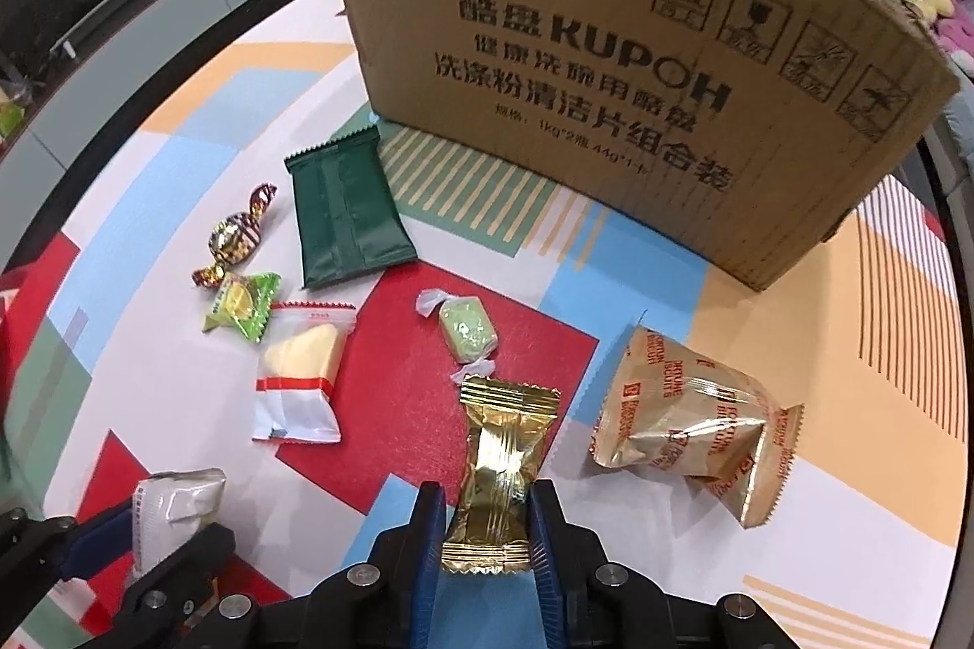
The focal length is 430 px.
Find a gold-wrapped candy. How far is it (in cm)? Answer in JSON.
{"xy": [504, 455], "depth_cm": 12.3}
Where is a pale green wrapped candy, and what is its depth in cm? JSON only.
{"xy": [466, 331], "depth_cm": 16.6}
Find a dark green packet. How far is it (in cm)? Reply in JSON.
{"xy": [346, 217], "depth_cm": 18.5}
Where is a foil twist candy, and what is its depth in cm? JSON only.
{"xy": [234, 238], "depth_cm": 17.7}
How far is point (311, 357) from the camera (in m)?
0.162
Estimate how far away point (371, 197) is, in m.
0.187
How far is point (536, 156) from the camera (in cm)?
18.6
